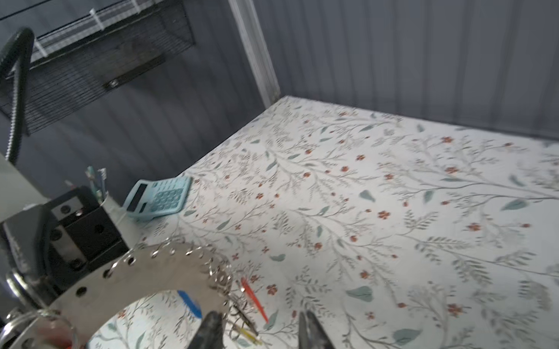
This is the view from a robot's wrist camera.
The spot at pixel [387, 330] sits 29 centimeters from the camera.
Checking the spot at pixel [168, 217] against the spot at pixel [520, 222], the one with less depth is the spot at pixel [520, 222].
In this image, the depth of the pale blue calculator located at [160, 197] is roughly 61 centimeters.
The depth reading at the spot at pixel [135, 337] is 38 centimeters.
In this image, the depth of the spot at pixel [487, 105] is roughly 47 centimeters.
